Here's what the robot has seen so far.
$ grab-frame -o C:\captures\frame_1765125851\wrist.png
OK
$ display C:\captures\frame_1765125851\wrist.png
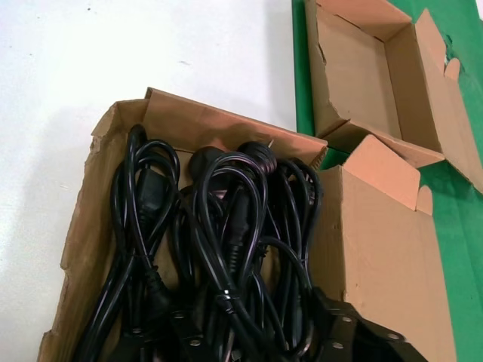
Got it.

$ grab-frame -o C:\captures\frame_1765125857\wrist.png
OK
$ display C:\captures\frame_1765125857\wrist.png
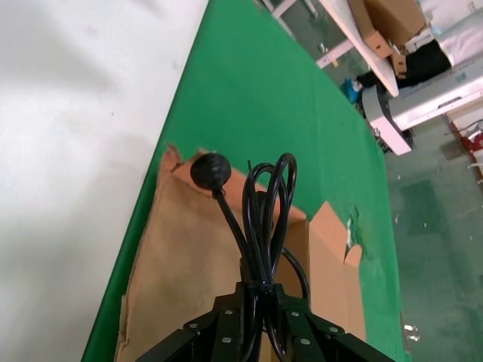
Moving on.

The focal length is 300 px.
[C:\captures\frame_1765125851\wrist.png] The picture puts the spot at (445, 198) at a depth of 458 mm.
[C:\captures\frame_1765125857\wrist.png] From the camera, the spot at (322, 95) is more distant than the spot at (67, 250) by 472 mm.
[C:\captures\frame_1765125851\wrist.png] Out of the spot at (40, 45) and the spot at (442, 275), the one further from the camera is the spot at (442, 275).
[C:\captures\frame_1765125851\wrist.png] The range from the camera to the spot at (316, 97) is 351 mm.
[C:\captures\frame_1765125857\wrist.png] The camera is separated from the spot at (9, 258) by 202 mm.
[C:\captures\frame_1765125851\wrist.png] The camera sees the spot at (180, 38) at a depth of 314 mm.
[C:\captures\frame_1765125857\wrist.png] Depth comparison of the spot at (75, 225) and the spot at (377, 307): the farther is the spot at (377, 307).
